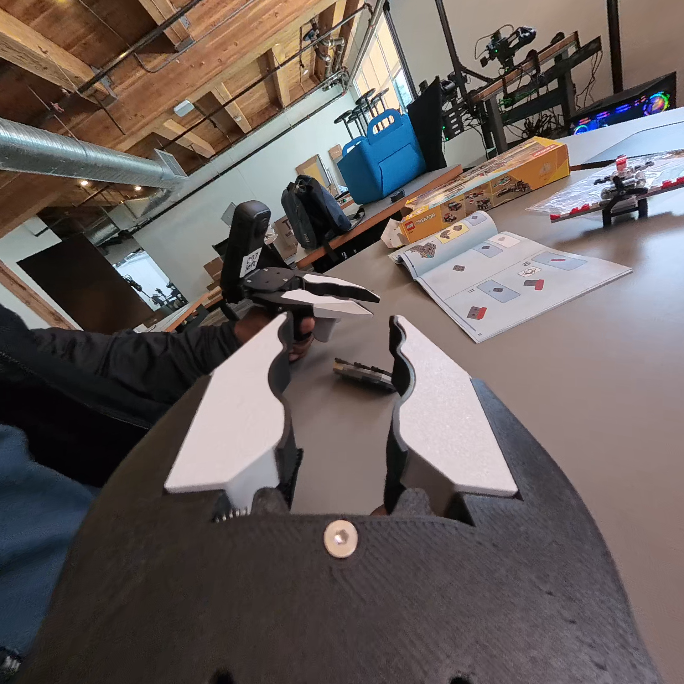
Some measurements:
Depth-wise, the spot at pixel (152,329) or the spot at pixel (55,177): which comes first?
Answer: The spot at pixel (152,329).
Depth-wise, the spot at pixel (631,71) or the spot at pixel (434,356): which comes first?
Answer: The spot at pixel (434,356).
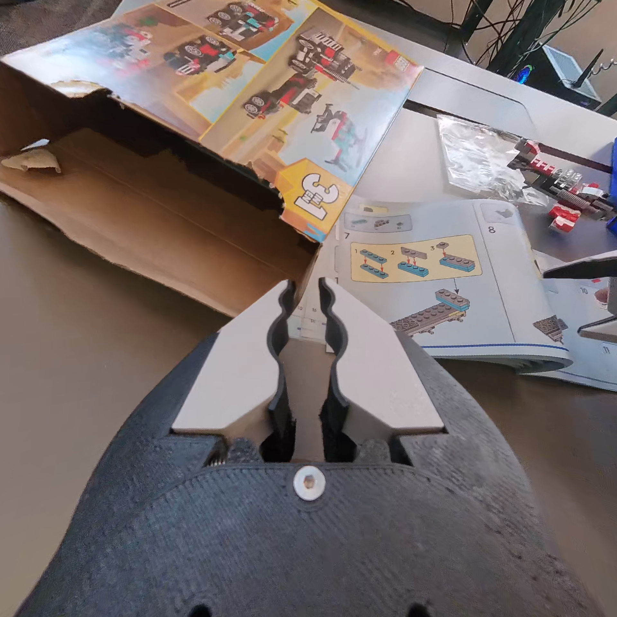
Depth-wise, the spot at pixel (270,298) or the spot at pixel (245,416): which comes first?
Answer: The spot at pixel (245,416).
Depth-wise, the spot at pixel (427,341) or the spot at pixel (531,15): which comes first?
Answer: The spot at pixel (427,341).
